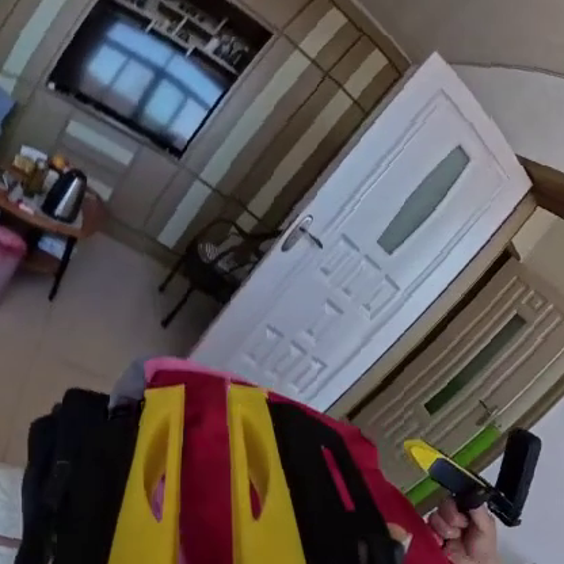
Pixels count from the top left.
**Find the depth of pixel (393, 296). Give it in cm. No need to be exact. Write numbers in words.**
One hundred ninety-seven centimetres

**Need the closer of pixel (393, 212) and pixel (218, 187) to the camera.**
Pixel (393, 212)

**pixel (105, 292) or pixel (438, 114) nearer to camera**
Pixel (438, 114)

